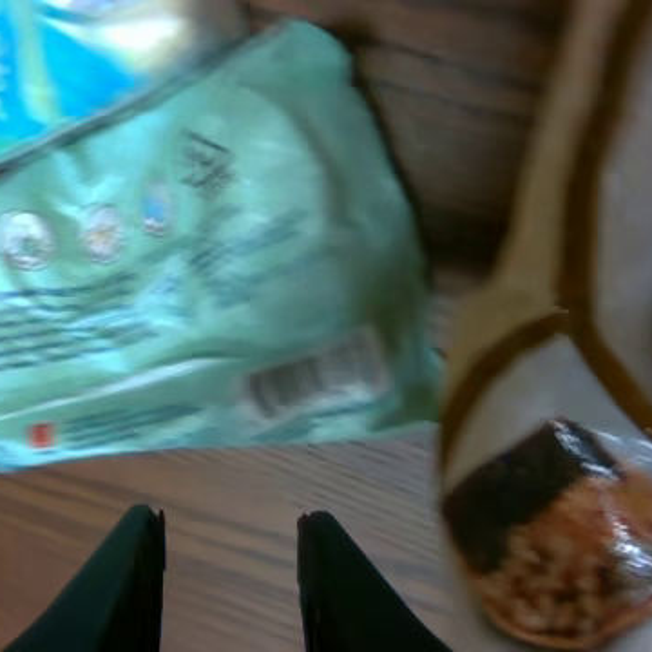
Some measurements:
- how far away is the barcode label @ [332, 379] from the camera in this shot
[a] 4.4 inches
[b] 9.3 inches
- [a] 4.4 inches
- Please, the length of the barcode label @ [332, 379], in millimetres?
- 27 millimetres
